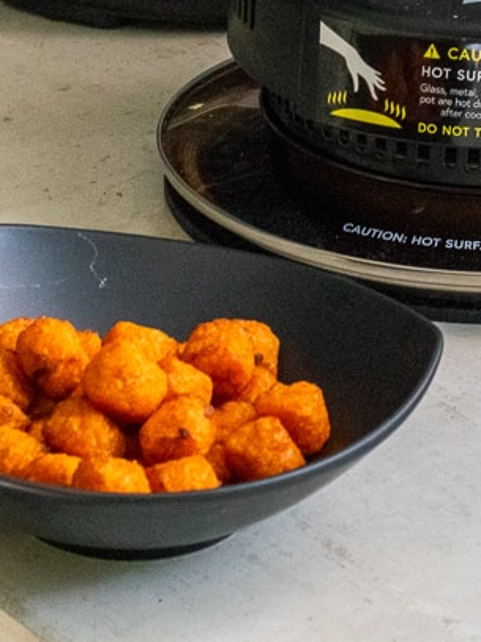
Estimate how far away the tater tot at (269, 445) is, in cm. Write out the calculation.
Edges: (226, 468), (290, 436)
Actual span ≈ 2.4 cm
Apparent span = √((290 - 226)² + (468 - 436)²) = 72 px
Focal length ≈ 3790 px
Depth = focal length · actual span / apparent span = 3790 · 2.4 / 72 = 126.3 cm
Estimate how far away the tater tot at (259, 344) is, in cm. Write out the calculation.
Edges: (253, 320), (277, 378)
Actual span ≈ 2.2 cm
Apparent span = √((277 - 253)² + (378 - 320)²) = 63 px
Depth = focal length · actual span / apparent span = 3790 · 2.2 / 63 = 132.3 cm
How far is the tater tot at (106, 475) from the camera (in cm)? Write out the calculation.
Edges: (73, 475), (148, 479)
Actual span ≈ 2.5 cm
Apparent span = √((148 - 73)² + (479 - 475)²) = 75 px
Depth = focal length · actual span / apparent span = 3790 · 2.5 / 75 = 126.3 cm
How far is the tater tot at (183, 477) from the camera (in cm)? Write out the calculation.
Edges: (148, 480), (216, 471)
Actual span ≈ 2.2 cm
Apparent span = √((216 - 148)² + (480 - 471)²) = 69 px
Depth = focal length · actual span / apparent span = 3790 · 2.2 / 69 = 120.8 cm
